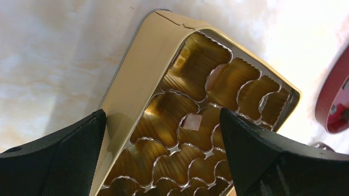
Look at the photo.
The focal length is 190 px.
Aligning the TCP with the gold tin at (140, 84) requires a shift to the left.
